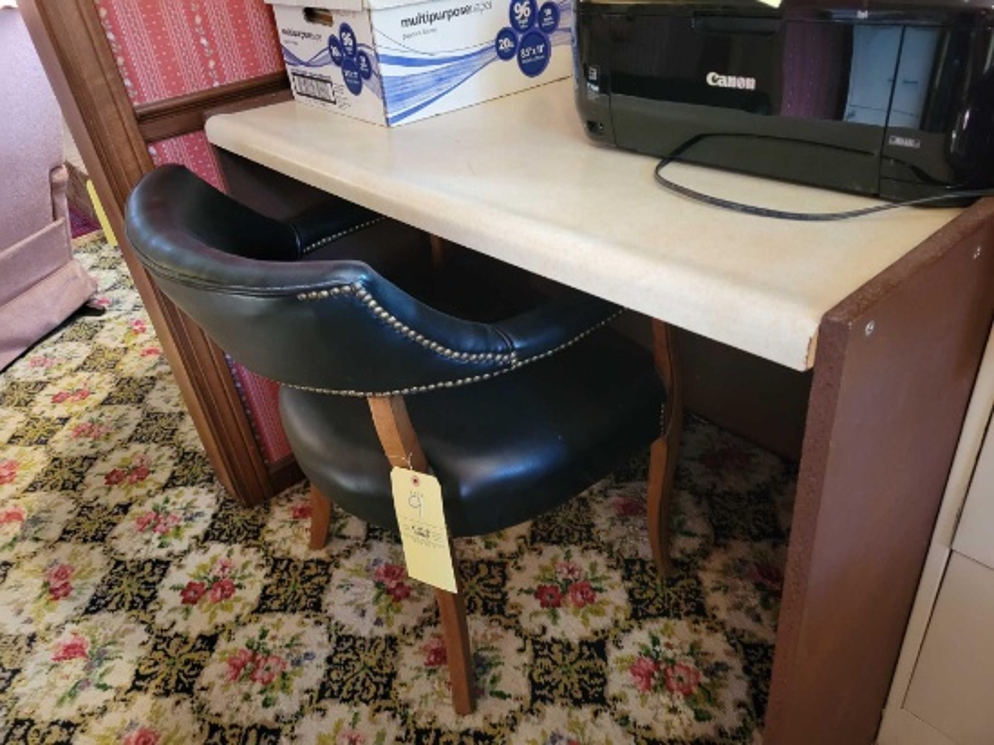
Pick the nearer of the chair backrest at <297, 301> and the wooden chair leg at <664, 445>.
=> chair backrest
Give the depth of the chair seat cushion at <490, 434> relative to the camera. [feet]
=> 4.4
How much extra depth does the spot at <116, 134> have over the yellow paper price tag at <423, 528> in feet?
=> 1.0
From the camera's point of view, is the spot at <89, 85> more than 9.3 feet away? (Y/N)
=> N
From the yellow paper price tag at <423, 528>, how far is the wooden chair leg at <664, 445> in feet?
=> 1.5
